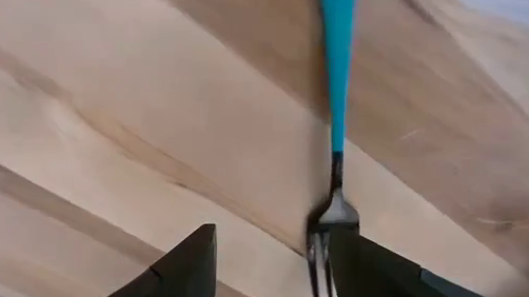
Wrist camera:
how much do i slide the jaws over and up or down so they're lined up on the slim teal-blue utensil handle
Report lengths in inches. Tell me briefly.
The offset is 0.8in right and 1.9in up.
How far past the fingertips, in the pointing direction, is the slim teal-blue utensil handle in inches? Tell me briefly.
0.8in.
